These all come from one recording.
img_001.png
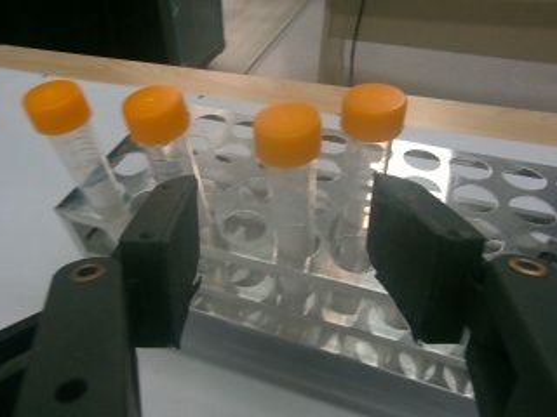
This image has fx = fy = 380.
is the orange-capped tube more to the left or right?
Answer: Left
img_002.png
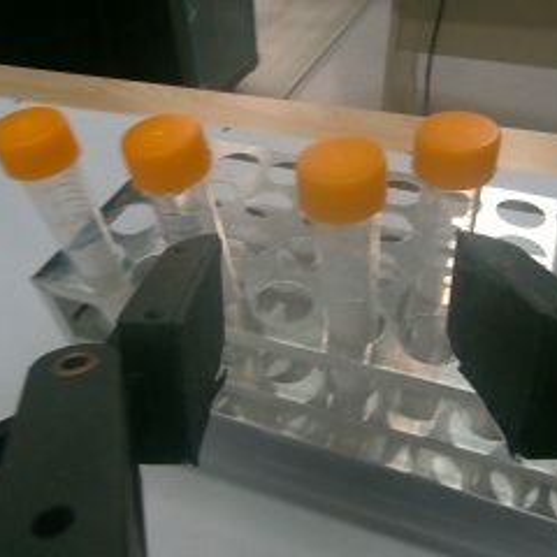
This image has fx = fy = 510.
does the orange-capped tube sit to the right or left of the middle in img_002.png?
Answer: Left
